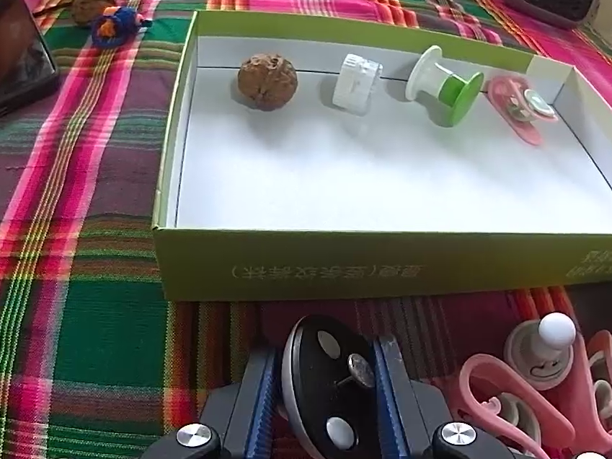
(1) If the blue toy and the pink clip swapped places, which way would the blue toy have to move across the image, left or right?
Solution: right
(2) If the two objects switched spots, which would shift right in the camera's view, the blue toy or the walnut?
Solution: the blue toy
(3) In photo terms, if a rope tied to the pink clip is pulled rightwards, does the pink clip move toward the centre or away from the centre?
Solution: away from the centre
